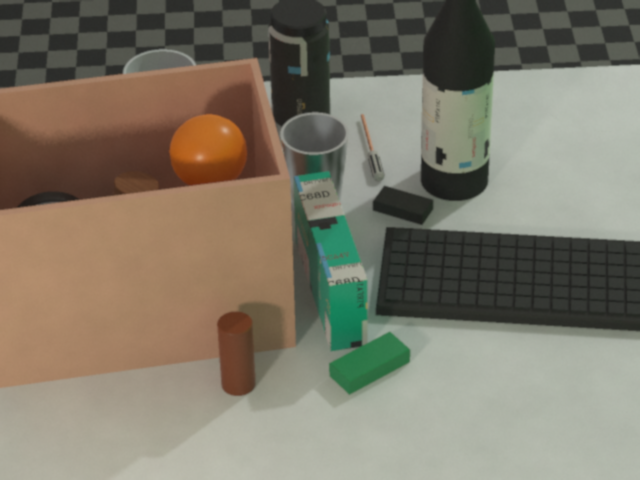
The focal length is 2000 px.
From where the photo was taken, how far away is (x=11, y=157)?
2053mm

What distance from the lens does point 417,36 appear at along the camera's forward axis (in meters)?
3.758

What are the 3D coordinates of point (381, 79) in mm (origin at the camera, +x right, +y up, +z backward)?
(73, 191, -2379)

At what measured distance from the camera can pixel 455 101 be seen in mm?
2115

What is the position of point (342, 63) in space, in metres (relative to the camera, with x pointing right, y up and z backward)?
(0.042, 0.327, -3.696)

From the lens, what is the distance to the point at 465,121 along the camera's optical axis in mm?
2133

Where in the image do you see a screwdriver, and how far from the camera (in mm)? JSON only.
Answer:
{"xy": [373, 156], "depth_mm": 2247}

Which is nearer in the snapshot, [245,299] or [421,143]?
[245,299]

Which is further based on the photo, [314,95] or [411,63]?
[411,63]

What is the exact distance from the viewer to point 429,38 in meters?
2.099

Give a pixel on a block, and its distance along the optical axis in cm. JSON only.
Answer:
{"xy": [369, 362], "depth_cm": 198.5}

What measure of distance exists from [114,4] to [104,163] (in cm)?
182.5

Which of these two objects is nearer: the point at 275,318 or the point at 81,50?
the point at 275,318

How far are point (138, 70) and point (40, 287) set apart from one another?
17.93 inches

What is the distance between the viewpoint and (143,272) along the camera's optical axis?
193.1cm

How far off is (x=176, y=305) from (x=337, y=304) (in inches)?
6.29

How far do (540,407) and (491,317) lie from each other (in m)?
0.128

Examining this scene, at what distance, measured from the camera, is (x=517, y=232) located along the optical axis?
2162 millimetres

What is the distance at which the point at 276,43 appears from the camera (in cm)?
222.9
